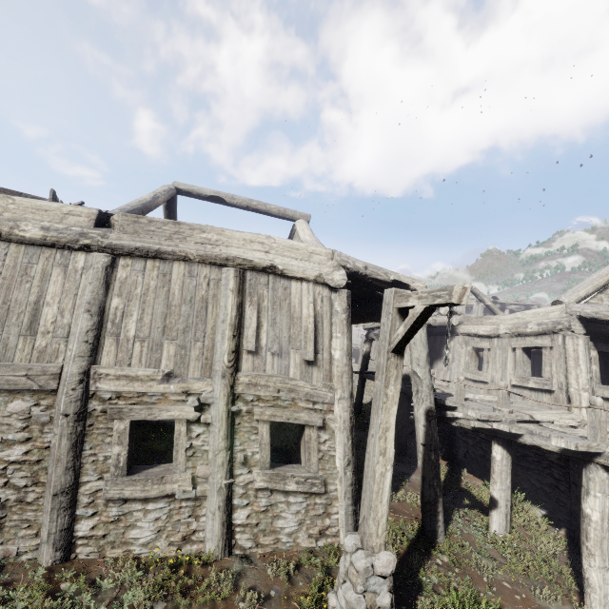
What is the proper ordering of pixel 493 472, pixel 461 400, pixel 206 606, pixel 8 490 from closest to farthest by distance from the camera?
pixel 206 606
pixel 8 490
pixel 493 472
pixel 461 400

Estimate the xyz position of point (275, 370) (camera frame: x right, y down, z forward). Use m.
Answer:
(-0.58, 1.33, 6.11)

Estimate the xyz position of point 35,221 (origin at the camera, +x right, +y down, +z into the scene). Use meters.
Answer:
(-4.79, -1.48, 5.43)

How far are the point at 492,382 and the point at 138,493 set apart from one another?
11.0m

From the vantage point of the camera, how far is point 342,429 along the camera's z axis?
6.18 meters

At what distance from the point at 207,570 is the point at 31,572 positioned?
252 cm

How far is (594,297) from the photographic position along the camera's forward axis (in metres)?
9.20

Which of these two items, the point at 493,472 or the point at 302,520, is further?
the point at 493,472

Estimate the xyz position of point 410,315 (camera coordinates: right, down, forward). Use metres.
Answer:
(1.37, 0.14, 3.94)

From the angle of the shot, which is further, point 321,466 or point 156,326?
point 321,466

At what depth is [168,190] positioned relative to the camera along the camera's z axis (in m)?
9.99

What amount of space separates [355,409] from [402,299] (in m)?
13.7

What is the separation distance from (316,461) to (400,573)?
91.4 inches

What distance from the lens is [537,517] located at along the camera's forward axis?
27.5 feet

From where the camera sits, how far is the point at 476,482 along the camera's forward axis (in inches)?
396

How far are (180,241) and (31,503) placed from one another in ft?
16.1

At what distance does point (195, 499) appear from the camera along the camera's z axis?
5.36m

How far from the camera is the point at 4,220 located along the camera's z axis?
17.3ft

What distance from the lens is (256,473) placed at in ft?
18.5

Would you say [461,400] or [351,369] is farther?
[461,400]

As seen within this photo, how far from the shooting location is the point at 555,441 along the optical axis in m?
5.46

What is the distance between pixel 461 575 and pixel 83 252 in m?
9.17

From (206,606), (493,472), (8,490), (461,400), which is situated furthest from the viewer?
(461,400)
